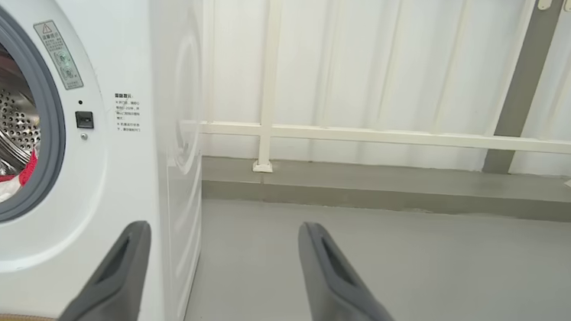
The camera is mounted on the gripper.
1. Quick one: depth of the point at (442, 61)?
Roughly 146.1cm.
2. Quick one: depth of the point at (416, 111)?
Roughly 151.1cm.
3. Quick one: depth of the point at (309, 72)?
Roughly 147.2cm.
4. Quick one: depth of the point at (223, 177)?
Roughly 138.1cm.
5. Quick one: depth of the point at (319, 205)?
Roughly 139.0cm.
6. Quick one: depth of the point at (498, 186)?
Roughly 150.1cm.
